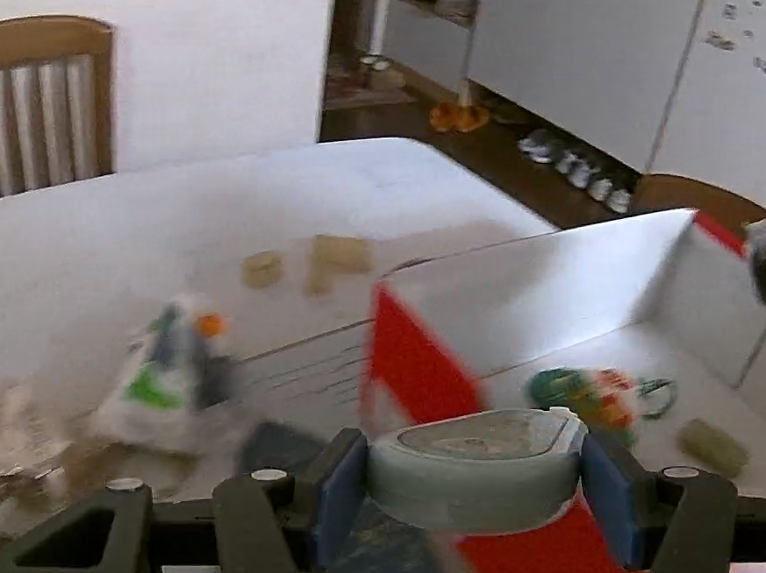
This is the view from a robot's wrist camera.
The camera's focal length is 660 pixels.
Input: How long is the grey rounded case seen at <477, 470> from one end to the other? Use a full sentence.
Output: The overall length of the grey rounded case seen at <477, 470> works out to 4.2 cm.
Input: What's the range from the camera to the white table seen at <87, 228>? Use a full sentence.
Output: The white table seen at <87, 228> appears at a camera distance of 49.1 cm.
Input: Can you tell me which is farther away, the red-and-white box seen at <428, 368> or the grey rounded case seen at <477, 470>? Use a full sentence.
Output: Of the red-and-white box seen at <428, 368> and the grey rounded case seen at <477, 470>, the one with the larger depth is the red-and-white box.
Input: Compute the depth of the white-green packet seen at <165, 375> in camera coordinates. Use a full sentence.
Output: The distance from the camera to the white-green packet seen at <165, 375> is 32.3 cm.
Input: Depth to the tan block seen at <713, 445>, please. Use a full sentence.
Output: The distance between the lens and the tan block seen at <713, 445> is 41.3 cm.
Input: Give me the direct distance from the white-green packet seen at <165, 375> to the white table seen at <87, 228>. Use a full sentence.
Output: The vector from the white-green packet seen at <165, 375> to the white table seen at <87, 228> has a length of 25.6 cm.
